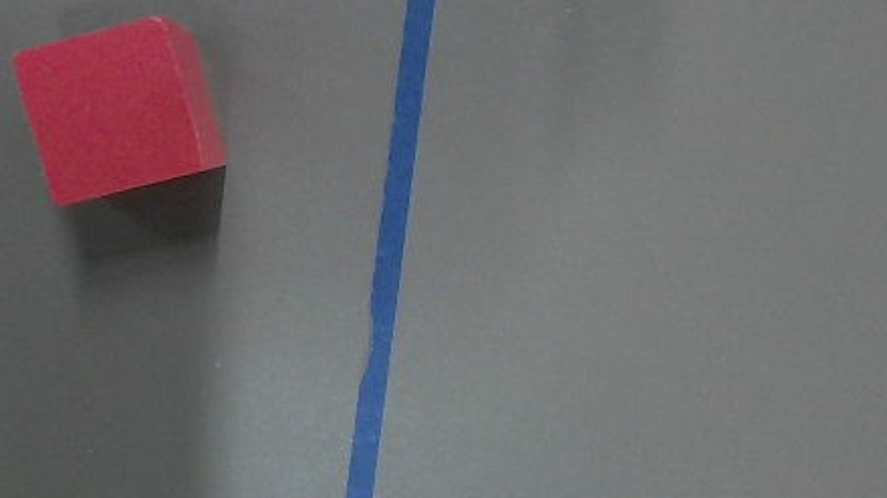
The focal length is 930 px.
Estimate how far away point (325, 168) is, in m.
0.34
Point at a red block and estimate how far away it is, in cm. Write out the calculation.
Pixel: (115, 97)
Endpoints: (32, 130), (205, 87)
Apparent size = sqrt((205 - 32)^2 + (130 - 87)^2) = 178 px
Physical size: about 5.7 cm
Distance = focal length * physical size / apparent size = 930 * 5.7 / 178 = 29.8 cm
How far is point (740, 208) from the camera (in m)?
0.35
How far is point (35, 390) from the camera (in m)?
0.35
